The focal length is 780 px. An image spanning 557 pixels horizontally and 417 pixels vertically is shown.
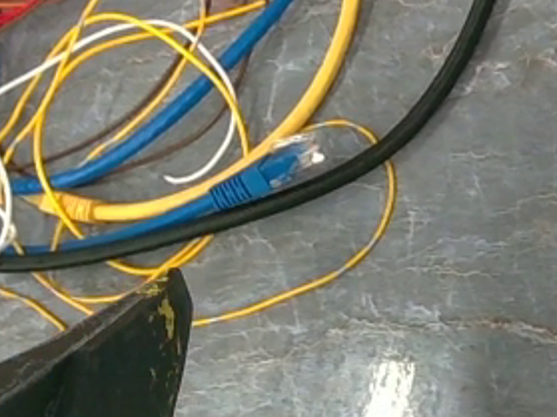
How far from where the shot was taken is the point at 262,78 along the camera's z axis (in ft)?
0.955

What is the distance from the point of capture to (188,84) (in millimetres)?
305

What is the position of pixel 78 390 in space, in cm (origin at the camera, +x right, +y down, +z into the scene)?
(-2.5, 2.4, 10.8)

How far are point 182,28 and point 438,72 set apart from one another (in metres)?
0.094

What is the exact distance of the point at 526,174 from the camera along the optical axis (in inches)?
9.34

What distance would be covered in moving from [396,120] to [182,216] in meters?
0.079

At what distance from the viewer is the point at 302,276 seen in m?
0.262

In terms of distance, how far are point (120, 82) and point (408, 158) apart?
0.413 ft

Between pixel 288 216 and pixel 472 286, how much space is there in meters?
0.069

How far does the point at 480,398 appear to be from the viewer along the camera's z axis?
225 millimetres

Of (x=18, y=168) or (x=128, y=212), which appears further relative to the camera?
(x=18, y=168)

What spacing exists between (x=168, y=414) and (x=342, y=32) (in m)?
0.166

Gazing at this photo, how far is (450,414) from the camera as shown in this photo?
0.228 metres

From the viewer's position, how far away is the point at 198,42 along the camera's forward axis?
0.282 metres

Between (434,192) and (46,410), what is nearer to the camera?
(46,410)

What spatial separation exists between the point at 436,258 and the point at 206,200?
78 mm

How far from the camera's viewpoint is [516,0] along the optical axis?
0.255 meters

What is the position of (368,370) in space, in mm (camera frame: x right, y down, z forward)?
(28, 50, 243)

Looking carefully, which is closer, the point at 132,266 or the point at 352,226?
the point at 352,226

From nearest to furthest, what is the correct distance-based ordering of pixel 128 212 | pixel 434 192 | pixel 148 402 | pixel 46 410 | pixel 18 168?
pixel 46 410, pixel 148 402, pixel 434 192, pixel 128 212, pixel 18 168

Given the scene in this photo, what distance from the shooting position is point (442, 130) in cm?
25.4

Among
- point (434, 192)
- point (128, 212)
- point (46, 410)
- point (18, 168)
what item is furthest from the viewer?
point (18, 168)

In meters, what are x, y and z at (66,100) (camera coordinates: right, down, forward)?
(-0.083, -0.043, 0.329)
